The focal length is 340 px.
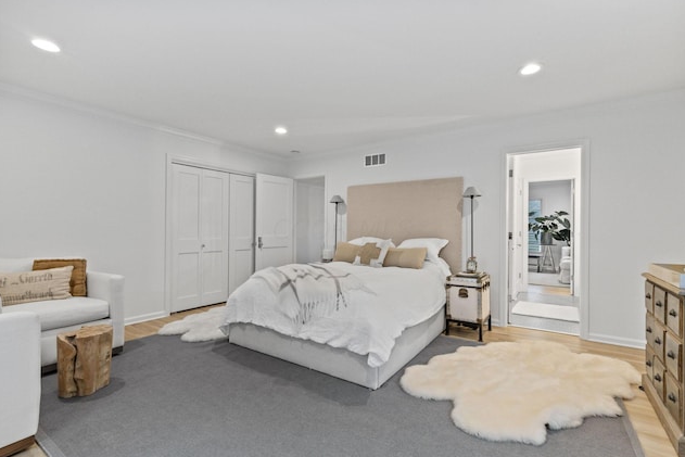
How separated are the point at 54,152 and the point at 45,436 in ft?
9.25

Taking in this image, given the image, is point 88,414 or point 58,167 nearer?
point 88,414

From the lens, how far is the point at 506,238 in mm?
4108

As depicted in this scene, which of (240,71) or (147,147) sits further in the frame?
(147,147)

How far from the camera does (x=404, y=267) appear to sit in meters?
3.94

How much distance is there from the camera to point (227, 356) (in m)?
3.05

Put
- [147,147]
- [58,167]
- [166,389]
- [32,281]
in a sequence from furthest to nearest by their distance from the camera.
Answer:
[147,147] → [58,167] → [32,281] → [166,389]

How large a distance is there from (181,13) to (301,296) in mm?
2122

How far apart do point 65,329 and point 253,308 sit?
4.88ft

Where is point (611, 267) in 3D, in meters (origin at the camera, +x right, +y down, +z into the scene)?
(2.77, 0.40, 3.51)

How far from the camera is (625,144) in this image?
3447 mm

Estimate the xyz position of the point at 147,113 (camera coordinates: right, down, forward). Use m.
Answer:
(-2.23, -1.31, 3.89)

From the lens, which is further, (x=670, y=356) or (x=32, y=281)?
(x=32, y=281)

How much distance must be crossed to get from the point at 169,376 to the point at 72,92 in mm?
2880

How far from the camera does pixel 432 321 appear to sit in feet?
11.5

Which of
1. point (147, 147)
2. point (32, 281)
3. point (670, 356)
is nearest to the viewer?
point (670, 356)

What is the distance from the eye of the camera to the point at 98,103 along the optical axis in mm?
3610

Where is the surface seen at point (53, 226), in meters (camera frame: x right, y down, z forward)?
(-2.95, -0.02, 3.48)

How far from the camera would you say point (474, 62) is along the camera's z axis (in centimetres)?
268

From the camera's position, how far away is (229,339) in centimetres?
339

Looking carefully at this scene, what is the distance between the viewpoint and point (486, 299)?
382 cm

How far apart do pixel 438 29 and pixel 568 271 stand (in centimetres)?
698

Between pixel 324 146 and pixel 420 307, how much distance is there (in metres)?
3.14
